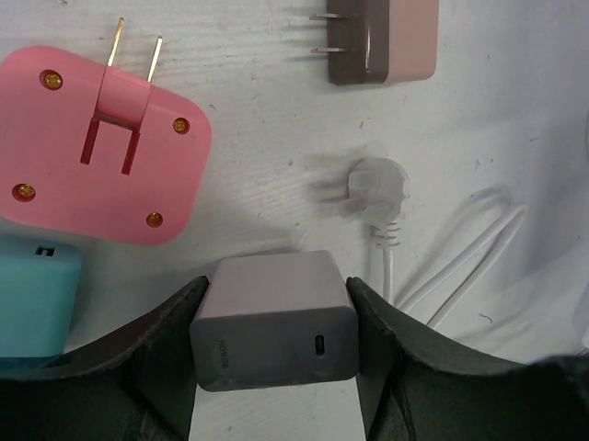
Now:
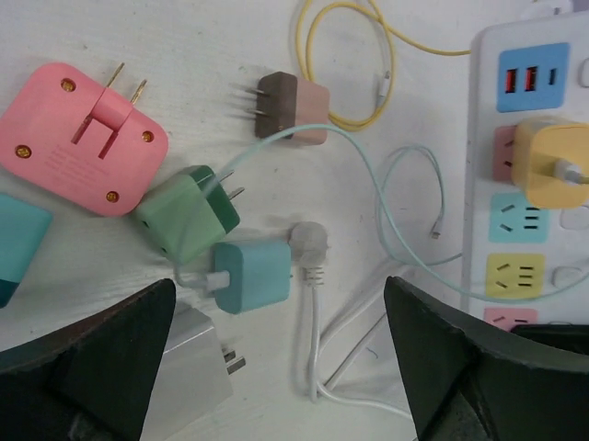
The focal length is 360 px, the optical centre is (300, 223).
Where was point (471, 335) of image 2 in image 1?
on the gripper
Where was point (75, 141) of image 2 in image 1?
[85, 160]
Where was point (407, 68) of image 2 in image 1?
out of view
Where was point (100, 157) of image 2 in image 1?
[125, 173]
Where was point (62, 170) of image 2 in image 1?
[79, 203]
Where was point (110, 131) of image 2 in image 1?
[129, 132]
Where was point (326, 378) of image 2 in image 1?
hidden
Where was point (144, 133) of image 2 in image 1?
[176, 122]
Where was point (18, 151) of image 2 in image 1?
[19, 191]
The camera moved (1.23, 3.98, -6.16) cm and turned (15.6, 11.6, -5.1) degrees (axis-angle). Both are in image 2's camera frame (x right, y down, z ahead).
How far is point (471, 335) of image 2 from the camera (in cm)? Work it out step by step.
In image 1: it moves with the camera, so can't triangulate
Estimated depth ≈ 8.4 cm
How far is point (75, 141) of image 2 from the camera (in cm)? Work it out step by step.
In image 1: (85, 160)
Lens distortion: small
With the camera's turn undone = (85, 160) rotated by (-15.6, -11.6, 5.1) degrees = (-20, 232)
Parallax in x = -20 - 75 = -95 px
Pixels from centre = -20 - 300 = -320 px
Depth = (focal length · move right - pixels from centre · move ahead) / parallax = (360 · 1.23 - (-320) · (-6.16)) / (-95) = (442.8 - 1971.2) / (-95) = -1528.4 / (-95) = 16.1 cm
